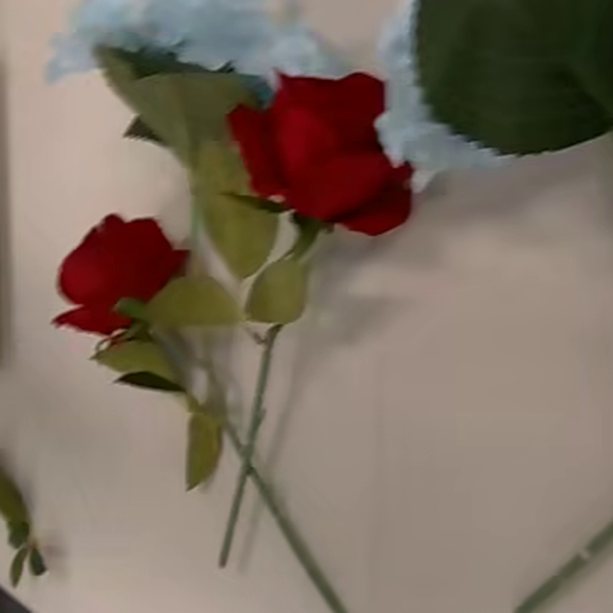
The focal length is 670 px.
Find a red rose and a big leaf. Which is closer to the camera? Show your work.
Red rose: at (316, 146), depth ≈ 28.7 cm
Big leaf: at (551, 0), depth ≈ 20.7 cm
Compare the depths: 20.7 < 28.7
Closer: big leaf
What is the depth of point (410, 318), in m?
0.339
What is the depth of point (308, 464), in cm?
39.3
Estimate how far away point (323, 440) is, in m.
0.383
